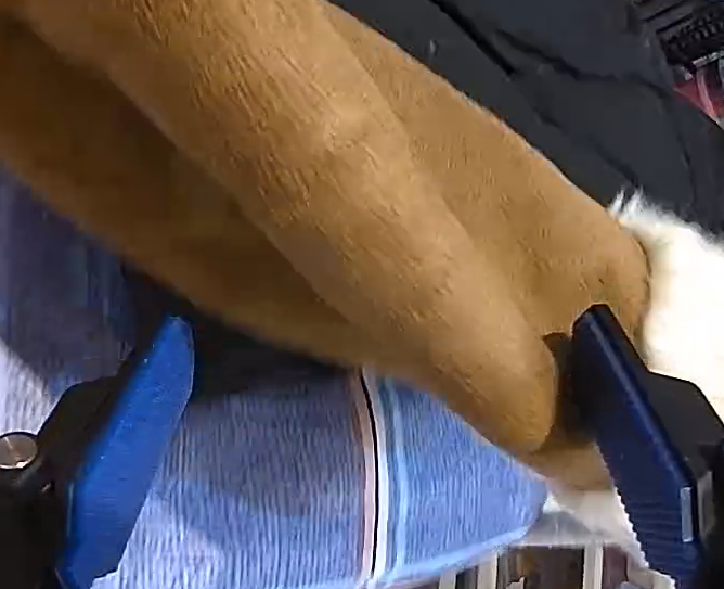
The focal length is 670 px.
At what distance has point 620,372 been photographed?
0.093m

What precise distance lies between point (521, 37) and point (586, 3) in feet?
0.186

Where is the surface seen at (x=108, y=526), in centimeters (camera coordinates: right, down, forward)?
(-3.3, 3.2, 8.1)

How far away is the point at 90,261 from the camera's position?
0.713ft

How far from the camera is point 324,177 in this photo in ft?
0.307

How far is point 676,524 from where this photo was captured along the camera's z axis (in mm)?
72

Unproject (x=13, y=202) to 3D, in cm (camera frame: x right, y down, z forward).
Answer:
(-11.8, -2.6, 20.2)

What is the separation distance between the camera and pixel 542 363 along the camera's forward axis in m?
0.107

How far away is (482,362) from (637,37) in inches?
9.40

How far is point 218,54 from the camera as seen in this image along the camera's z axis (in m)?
0.088

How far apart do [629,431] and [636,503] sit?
0.011 metres

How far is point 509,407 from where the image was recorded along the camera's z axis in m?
0.105

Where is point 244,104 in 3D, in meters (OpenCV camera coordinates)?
(-0.017, -0.026, 0.090)

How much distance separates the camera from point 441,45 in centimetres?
20.5

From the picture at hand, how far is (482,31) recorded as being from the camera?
21.3 cm
